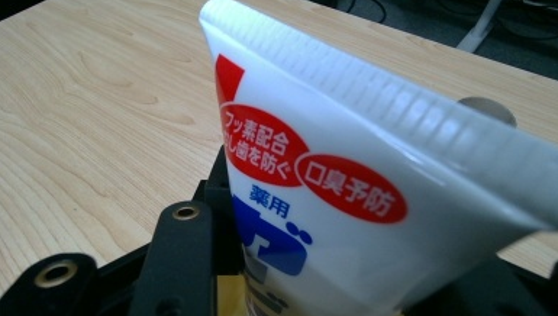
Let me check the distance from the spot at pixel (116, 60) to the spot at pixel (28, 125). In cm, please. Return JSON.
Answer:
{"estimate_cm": 11.0}
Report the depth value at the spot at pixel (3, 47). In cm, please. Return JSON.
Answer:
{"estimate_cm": 36.3}
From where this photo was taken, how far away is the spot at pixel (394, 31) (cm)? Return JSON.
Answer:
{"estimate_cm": 35.8}
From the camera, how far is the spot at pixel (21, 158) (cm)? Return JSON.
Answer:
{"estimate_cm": 26.4}
